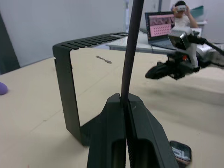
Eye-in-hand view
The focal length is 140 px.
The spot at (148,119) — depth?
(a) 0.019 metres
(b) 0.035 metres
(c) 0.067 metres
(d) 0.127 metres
(c)

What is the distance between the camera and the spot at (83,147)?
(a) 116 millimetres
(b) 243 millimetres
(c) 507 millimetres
(b)

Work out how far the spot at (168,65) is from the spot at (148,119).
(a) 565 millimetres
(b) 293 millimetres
(b)

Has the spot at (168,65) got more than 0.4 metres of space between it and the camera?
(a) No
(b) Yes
(a)

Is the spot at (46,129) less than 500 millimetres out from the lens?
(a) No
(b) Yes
(b)

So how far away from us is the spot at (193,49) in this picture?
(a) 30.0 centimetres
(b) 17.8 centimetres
(a)

